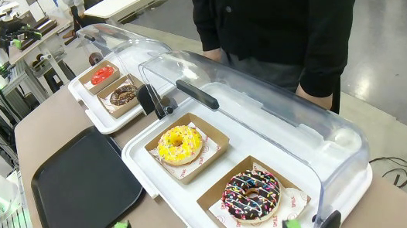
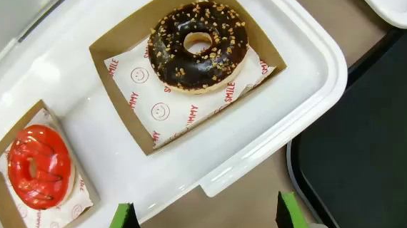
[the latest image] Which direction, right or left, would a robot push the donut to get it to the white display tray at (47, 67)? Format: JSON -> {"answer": "left"}
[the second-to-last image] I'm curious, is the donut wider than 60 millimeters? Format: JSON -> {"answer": true}
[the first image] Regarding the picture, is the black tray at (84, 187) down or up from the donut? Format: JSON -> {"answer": "down"}
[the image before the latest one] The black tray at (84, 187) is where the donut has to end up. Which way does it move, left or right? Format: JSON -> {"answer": "left"}
